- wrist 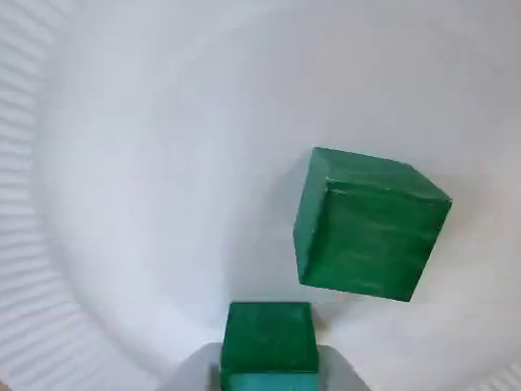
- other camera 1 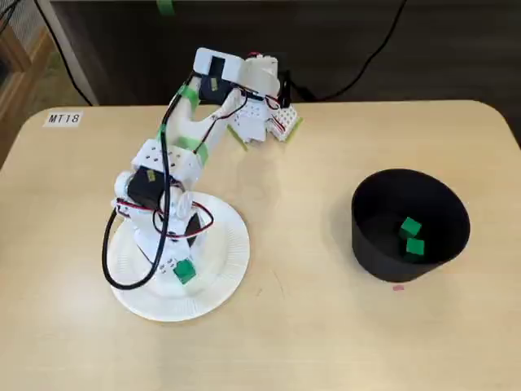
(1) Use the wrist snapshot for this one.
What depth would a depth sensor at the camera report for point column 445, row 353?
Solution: 9.9 cm
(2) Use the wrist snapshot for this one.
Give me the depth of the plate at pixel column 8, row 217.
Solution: 7.6 cm
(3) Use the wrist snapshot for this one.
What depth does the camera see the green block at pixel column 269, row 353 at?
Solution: 7.7 cm
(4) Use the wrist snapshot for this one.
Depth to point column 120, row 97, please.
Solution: 7.2 cm
